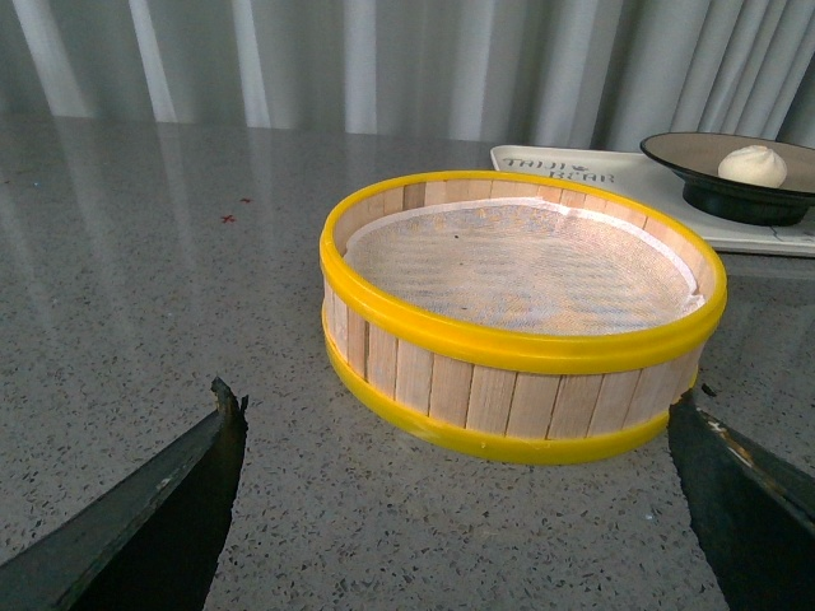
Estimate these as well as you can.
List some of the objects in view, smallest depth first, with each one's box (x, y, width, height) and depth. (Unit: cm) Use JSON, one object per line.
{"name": "yellow wooden steamer basket", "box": [320, 171, 406, 292], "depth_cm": 21.0}
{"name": "white steamed bun", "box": [718, 145, 69, 43], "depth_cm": 46.5}
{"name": "black shallow pan", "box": [641, 132, 174, 95], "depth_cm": 54.4}
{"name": "white tray", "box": [490, 145, 325, 112], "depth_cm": 61.9}

